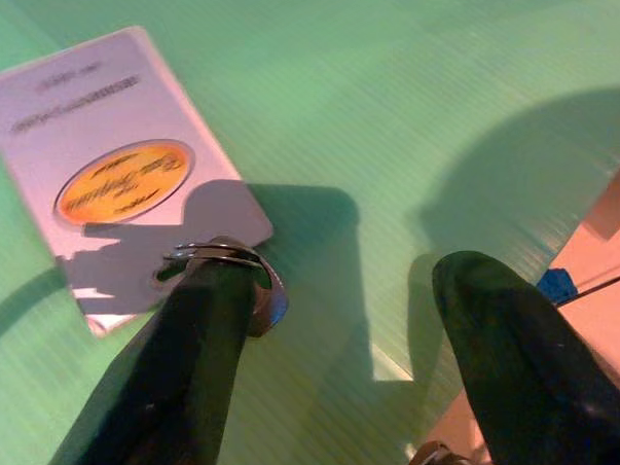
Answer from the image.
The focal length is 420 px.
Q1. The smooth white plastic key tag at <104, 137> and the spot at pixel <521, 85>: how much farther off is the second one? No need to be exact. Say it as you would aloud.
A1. twenty-nine millimetres

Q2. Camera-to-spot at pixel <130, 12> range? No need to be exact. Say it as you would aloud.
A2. one hundred fifty-four millimetres

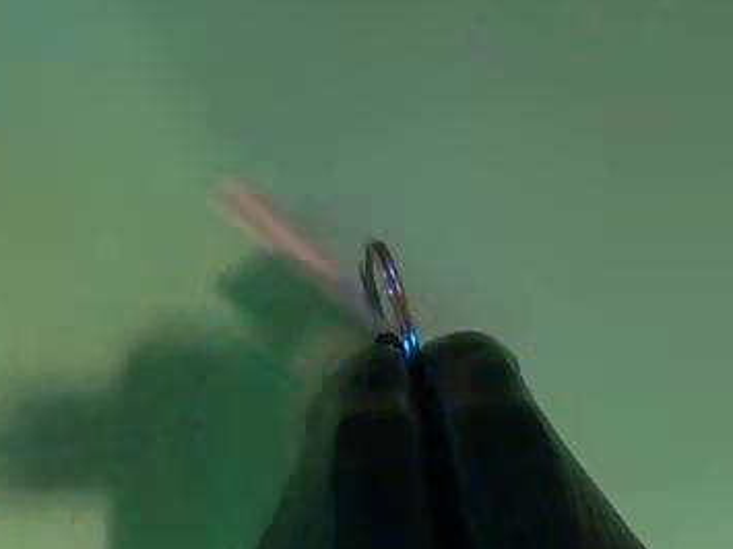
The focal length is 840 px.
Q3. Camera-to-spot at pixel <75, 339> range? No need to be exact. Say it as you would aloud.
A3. one hundred sixty-seven millimetres

